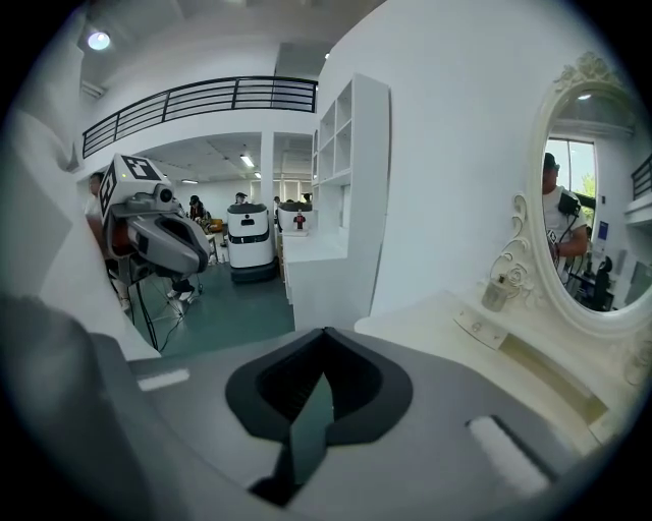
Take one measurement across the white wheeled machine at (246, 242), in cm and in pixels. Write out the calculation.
Physical size ≈ 72.0 cm
Edges: (227, 245), (271, 239)
Size in pixels = √((271 - 227)² + (245 - 239)²) = 44 px
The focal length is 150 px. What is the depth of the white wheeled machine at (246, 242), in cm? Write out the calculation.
Depth = focal length · physical size / size in pixels = 150 · 72.0 / 44 = 245.5 cm
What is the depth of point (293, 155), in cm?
419.5
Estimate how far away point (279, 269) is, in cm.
272.2
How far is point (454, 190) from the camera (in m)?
0.557
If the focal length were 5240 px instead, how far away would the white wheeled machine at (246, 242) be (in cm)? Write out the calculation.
Depth = focal length · physical size / size in pixels = 5240 · 72.0 / 44 = 8574.5 cm
